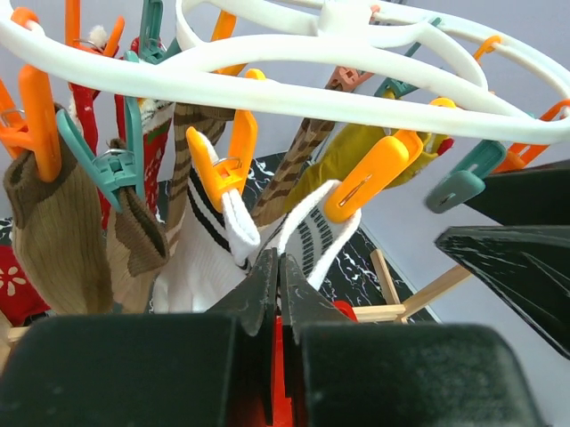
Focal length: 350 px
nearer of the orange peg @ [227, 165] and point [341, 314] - point [341, 314]
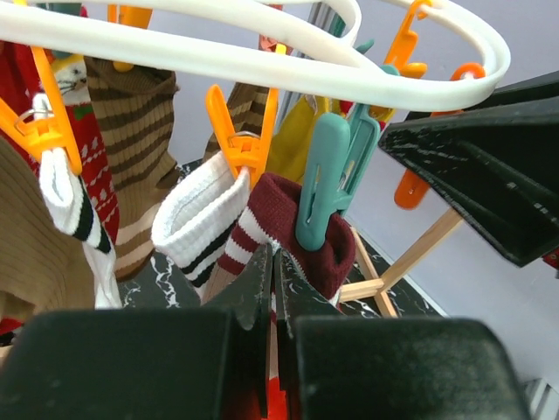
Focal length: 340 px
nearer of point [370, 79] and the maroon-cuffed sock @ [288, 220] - point [370, 79]
